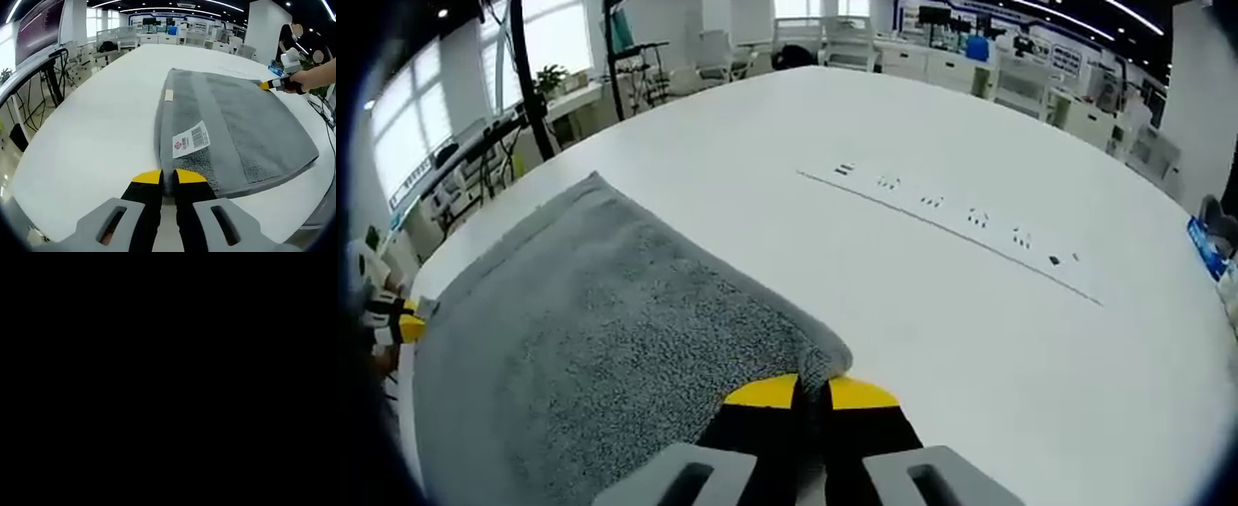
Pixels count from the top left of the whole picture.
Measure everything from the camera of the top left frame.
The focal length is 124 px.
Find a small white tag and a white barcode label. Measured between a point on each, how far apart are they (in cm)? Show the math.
Small white tag: pixel (169, 95), depth ≈ 23.5 cm
White barcode label: pixel (191, 139), depth ≈ 14.3 cm
Difference in the image plane ≈ 7.2 cm
Depth difference = 23.5 - 14.3 = 9.2 cm
Distance = √(difference in the image plane² + depth difference²) = √(7.2² + 9.2²) = 11.7 cm
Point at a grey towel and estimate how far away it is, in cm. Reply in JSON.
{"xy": [236, 124], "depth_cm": 18.1}
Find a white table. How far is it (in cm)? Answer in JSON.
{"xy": [96, 124], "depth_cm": 16.5}
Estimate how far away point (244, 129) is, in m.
0.173
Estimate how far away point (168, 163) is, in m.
0.123
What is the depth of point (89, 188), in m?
0.091
